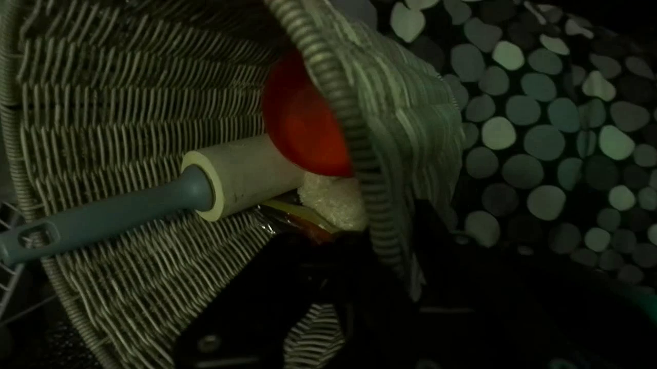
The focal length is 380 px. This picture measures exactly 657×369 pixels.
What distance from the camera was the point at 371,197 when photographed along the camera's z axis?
108mm

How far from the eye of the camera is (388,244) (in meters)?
0.11

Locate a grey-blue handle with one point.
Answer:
[129,207]
